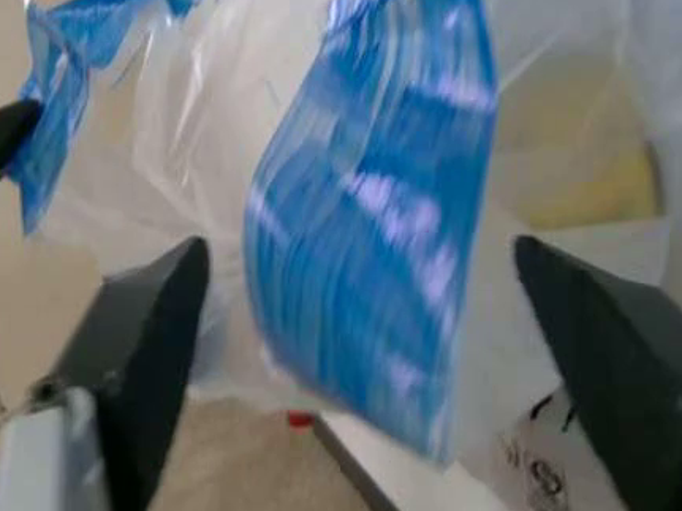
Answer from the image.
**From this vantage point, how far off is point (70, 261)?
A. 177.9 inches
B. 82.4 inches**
B. 82.4 inches

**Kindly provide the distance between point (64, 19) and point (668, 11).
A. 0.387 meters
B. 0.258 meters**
B. 0.258 meters

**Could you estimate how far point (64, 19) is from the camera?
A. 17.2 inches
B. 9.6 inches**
B. 9.6 inches

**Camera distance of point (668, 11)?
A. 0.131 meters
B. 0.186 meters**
B. 0.186 meters

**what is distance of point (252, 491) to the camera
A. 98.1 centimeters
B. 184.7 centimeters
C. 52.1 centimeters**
A. 98.1 centimeters

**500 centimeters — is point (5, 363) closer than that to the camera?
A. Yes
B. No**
A. Yes

